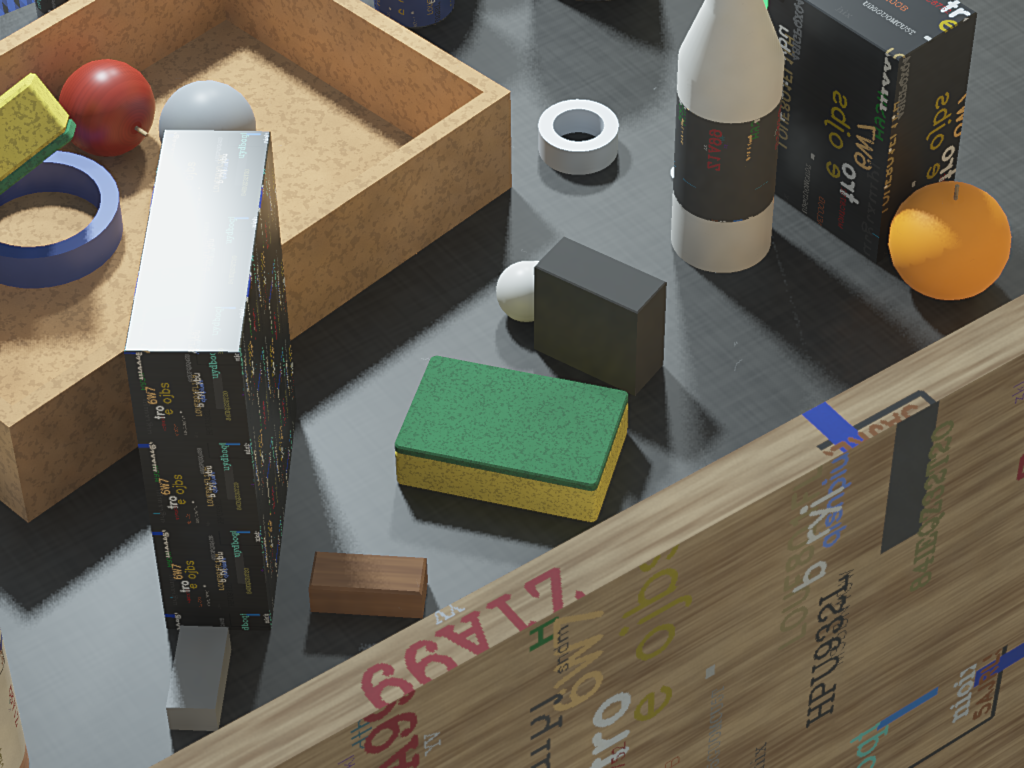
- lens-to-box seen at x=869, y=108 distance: 1.6 m
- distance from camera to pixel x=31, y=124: 1.6 m
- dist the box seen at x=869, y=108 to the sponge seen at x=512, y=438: 0.3 m
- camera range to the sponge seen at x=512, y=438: 1.5 m
